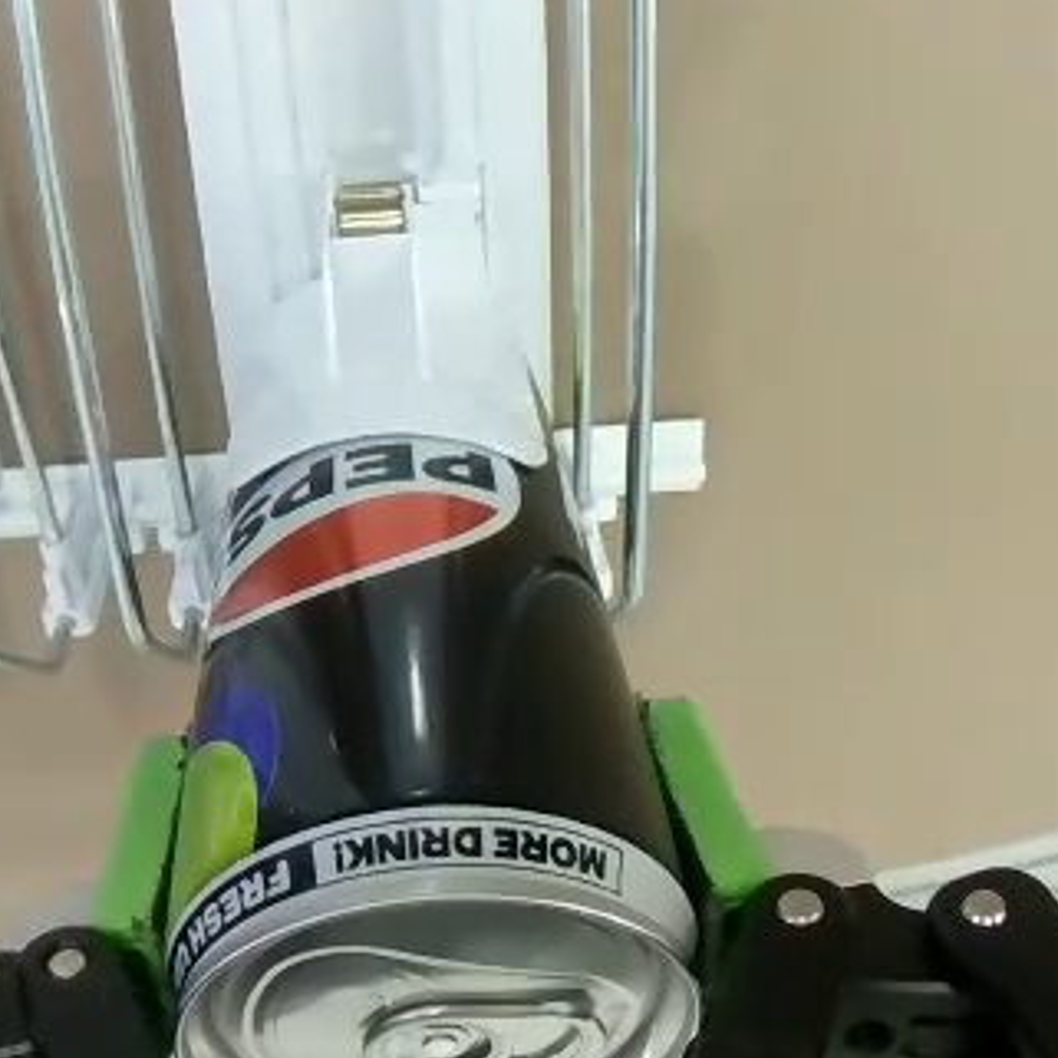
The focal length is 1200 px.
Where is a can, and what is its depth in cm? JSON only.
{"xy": [430, 911], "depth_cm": 9.7}
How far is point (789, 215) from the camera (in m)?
0.227
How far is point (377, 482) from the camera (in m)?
0.149
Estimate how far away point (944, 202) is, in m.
0.225
